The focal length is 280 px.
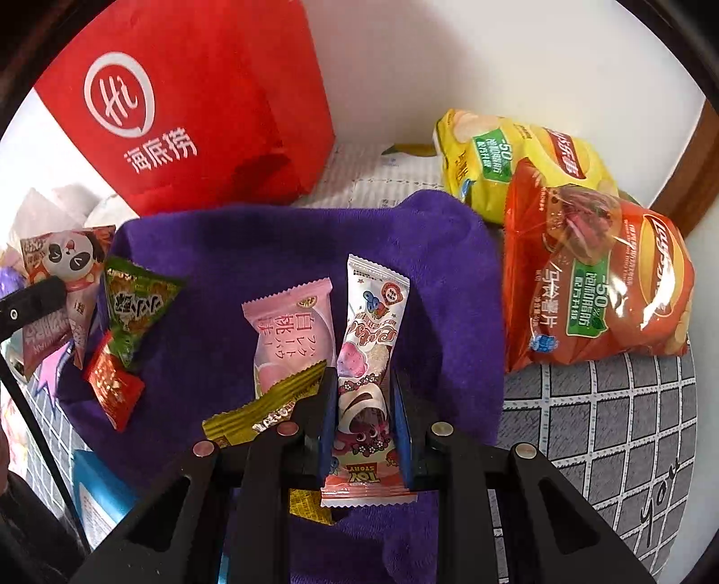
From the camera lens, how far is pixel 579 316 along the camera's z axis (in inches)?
4.50

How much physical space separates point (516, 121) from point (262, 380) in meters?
0.258

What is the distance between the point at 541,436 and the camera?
0.122 metres

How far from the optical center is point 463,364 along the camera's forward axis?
115 millimetres

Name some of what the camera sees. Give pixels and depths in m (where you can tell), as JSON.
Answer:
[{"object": "gold packet", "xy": [264, 413], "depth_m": 0.102}, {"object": "yellow chip bag", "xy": [508, 161], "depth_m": 0.147}, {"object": "blue box", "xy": [99, 499]}, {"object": "pink peach packet", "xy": [291, 328], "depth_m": 0.143}, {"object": "orange chip bag", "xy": [597, 282], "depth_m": 0.108}, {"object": "grey grid sheet", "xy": [607, 418]}]

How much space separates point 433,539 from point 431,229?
0.156 meters

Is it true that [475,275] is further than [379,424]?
Yes

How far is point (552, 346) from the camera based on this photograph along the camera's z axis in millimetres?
120

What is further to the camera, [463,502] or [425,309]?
[425,309]

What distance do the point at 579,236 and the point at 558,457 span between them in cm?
12.5

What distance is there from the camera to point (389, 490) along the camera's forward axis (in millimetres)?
93

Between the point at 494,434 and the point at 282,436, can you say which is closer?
the point at 282,436

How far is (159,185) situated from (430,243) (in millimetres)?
237

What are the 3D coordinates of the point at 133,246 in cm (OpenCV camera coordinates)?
(-23.1, -5.9, 20.0)

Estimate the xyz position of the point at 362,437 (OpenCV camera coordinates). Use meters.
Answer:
(-0.001, 0.052, 0.102)

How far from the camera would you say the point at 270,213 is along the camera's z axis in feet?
0.554

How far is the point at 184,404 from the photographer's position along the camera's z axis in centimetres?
15.1

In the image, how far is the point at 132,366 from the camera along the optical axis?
0.536 ft
